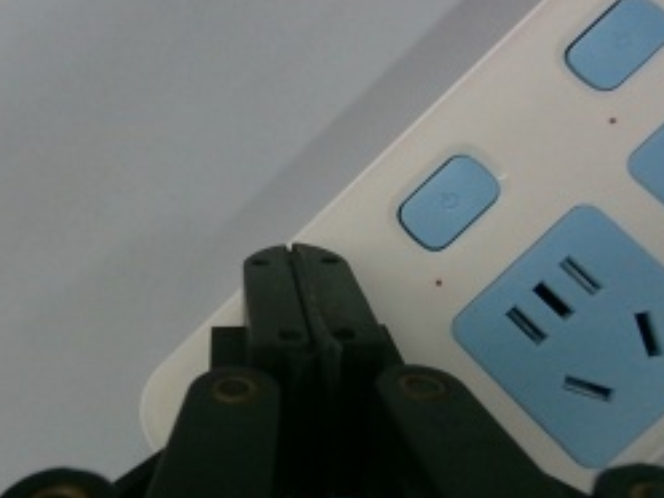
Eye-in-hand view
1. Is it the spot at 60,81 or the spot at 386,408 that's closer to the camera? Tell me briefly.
The spot at 386,408 is nearer the lens.
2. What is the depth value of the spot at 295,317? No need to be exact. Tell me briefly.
Roughly 8 centimeters.
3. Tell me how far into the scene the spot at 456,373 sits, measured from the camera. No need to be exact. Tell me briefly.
11 centimeters or so.
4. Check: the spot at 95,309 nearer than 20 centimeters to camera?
yes
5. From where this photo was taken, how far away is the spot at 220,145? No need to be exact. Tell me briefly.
15 centimeters.
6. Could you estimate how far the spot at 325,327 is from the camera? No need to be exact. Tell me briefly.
8 centimeters, roughly.
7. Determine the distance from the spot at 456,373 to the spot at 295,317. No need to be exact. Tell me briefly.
Straight line: 4 centimeters.
